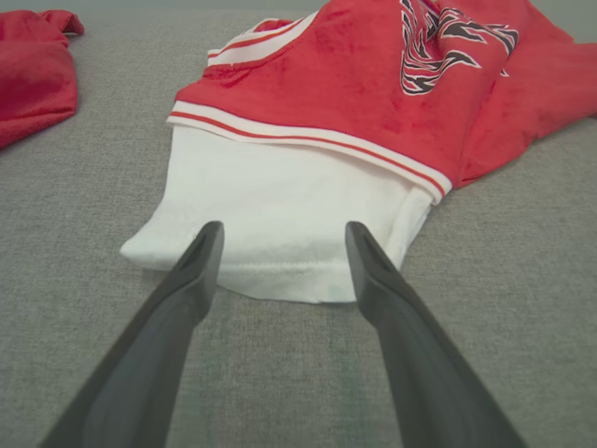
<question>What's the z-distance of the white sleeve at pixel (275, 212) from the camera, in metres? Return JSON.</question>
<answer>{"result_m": 0.148}</answer>
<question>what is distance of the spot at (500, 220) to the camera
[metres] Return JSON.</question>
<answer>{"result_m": 0.162}</answer>
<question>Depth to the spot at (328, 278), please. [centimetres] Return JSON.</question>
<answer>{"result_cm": 13.8}</answer>
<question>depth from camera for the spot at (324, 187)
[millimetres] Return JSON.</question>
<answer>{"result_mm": 158}</answer>
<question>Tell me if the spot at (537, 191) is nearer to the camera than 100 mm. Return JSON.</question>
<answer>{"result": false}</answer>
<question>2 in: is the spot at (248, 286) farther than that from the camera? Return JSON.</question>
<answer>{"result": true}</answer>
